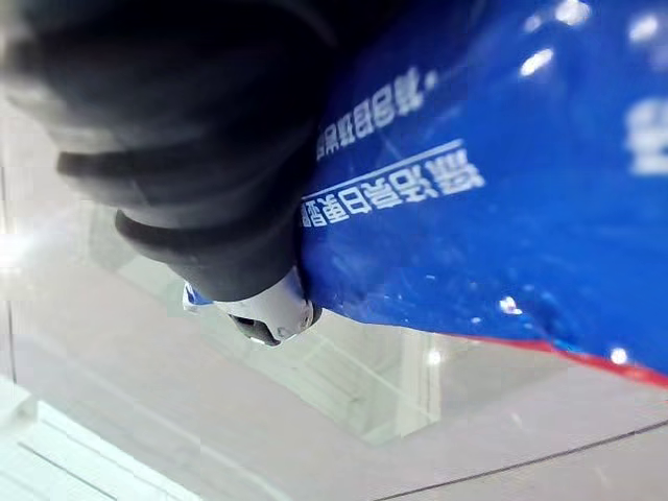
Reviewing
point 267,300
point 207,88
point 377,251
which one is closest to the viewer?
point 207,88

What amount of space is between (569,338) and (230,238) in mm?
68

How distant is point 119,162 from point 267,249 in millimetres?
38

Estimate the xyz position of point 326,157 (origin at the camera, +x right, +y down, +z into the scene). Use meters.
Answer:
(0.000, -0.022, 0.066)

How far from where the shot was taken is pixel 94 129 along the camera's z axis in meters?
0.06

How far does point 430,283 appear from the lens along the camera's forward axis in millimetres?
68

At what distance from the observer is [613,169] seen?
0.03 m

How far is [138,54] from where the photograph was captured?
4.6 centimetres

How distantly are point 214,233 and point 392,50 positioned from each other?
5.2cm

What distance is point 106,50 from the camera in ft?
0.14

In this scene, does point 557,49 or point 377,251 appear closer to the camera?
point 557,49

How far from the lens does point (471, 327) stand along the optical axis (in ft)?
0.22

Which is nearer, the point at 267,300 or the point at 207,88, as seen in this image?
the point at 207,88

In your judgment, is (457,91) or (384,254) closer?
(457,91)

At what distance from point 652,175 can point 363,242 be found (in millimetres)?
49

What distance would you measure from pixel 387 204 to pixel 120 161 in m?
0.05

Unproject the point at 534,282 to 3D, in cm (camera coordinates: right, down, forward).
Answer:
(3.2, 0.3, 4.8)

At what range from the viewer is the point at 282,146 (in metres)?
0.07

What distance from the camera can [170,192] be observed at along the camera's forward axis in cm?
6.5

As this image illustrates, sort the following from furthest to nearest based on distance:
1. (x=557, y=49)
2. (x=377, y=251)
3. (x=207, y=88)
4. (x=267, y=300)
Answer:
(x=267, y=300) > (x=377, y=251) > (x=207, y=88) > (x=557, y=49)

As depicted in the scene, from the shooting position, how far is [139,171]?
0.06m

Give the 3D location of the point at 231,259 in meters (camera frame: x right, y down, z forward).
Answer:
(-0.025, -0.001, 0.082)

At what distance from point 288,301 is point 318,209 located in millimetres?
42
